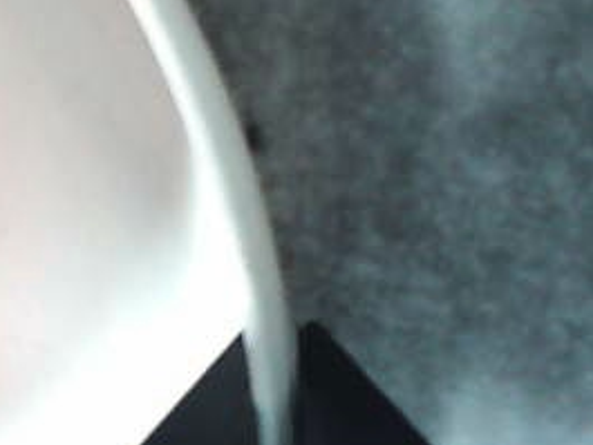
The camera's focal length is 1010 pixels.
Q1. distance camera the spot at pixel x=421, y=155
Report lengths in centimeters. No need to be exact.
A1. 12 centimeters

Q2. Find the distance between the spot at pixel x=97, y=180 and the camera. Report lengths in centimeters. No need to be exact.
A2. 13 centimeters

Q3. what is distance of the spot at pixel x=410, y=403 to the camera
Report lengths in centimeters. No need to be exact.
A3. 13 centimeters

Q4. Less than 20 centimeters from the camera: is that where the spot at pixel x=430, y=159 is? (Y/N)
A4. Y

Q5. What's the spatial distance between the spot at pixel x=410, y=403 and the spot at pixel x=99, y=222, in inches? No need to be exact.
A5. 2 inches

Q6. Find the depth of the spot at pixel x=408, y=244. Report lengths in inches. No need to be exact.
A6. 5 inches

